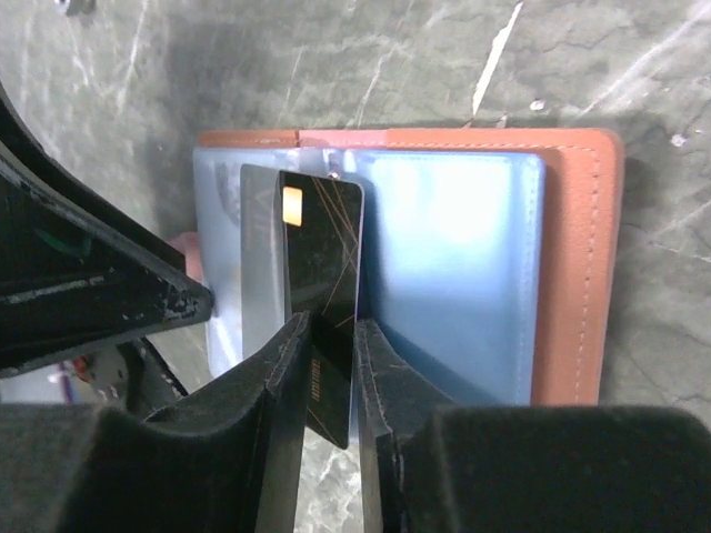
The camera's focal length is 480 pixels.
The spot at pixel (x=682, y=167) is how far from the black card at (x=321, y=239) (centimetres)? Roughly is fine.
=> 9cm
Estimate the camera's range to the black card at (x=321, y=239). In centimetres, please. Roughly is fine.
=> 14cm
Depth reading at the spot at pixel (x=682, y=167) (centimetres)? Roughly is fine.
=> 9cm
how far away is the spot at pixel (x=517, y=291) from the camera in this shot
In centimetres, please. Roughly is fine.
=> 10cm
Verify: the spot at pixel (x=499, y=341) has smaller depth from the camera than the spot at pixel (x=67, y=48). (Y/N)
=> Y
